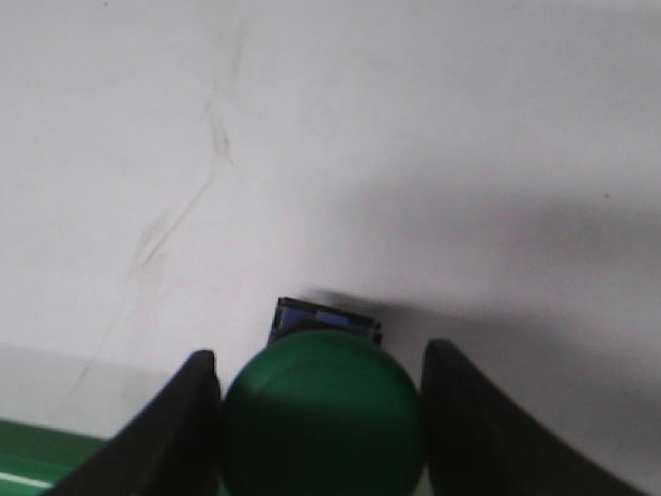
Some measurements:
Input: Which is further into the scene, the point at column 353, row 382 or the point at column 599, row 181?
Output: point at column 599, row 181
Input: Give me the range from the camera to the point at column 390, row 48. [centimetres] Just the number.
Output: 20.0
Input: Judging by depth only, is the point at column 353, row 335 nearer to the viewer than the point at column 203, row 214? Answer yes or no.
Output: yes
